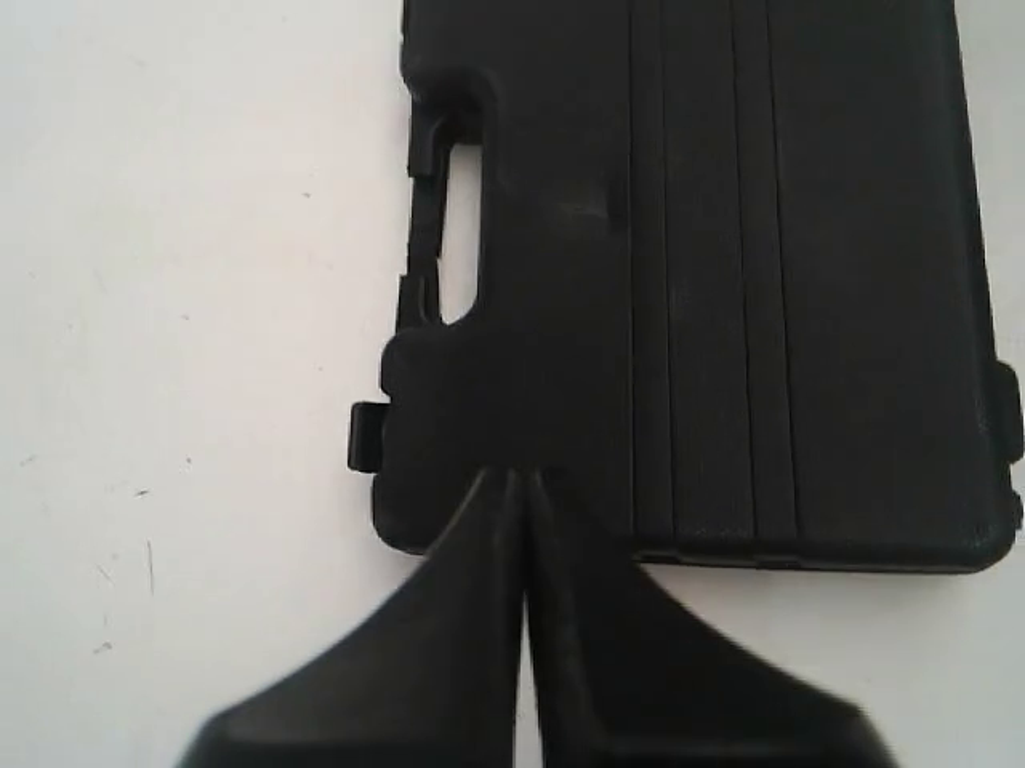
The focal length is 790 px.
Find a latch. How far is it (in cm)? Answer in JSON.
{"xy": [365, 437], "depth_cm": 31.3}
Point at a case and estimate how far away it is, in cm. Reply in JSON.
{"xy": [721, 240], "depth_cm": 28.3}
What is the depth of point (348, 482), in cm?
36.4
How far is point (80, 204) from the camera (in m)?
0.445
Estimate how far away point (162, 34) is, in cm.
45.7
